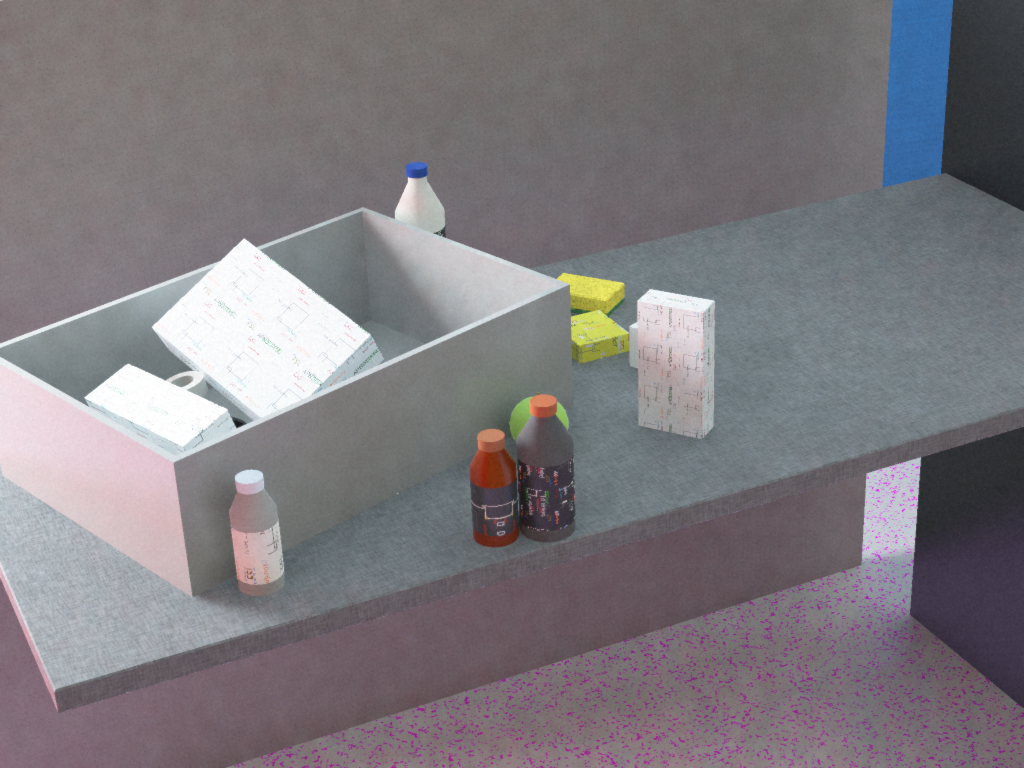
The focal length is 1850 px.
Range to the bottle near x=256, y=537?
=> 199 centimetres
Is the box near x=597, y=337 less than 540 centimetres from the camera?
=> yep
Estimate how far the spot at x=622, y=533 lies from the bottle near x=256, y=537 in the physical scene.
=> 43 centimetres
